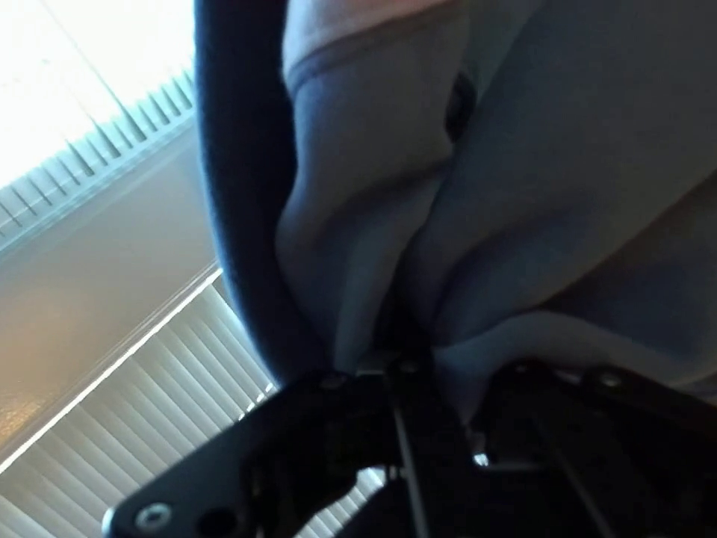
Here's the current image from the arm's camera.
### The spot at pixel column 112, row 87 — depth?
68cm

### how far away is the spot at pixel column 171, row 119 from the camera in this shot
73cm

### Relative to the spot at pixel column 609, row 293, how far back does the spot at pixel column 0, row 376 sit?
48cm

### is the camera less than 100cm away from the spot at pixel column 101, row 151
Write 1 for yes and 0 for no.
1

### What distance separates the spot at pixel column 122, row 359 from the camera?
69cm

### Let me know the depth of the spot at pixel column 471, row 340.
12cm

### I want to know how far the spot at pixel column 101, row 151 is from the spot at pixel column 471, row 340.
67cm

